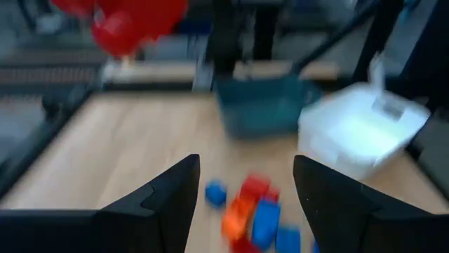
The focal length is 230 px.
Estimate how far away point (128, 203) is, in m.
0.062
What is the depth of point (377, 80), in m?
0.533
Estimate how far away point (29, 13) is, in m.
3.250
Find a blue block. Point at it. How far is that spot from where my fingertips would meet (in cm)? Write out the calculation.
Where the fingertips would meet: pixel (247, 168), depth ≈ 11.0 cm
Blue block: pixel (289, 235), depth ≈ 30.0 cm
Ahead = object depth - fingertip depth = 30.0 - 11.0 = 19.0 cm
Right of the fingertips ≈ 7.4 cm
Down from the fingertips ≈ 12.3 cm
Straight-line distance = √(ahead² + right² + down²) = √(19.0² + 7.4² + 12.3²) = 23.8 cm
